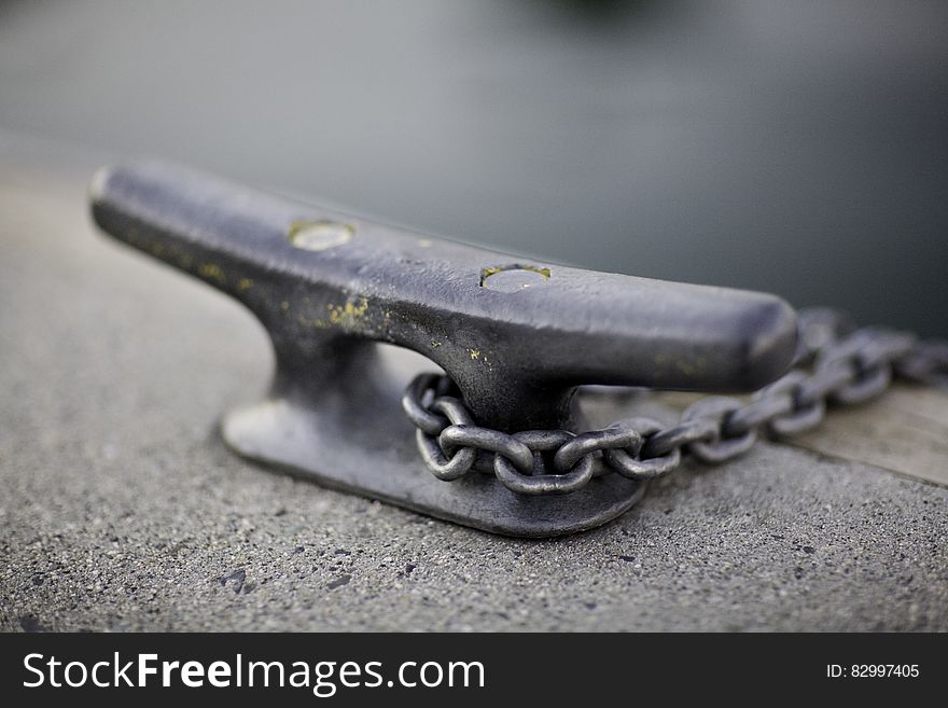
the metal boat cleat camera distance - 64.7 cm
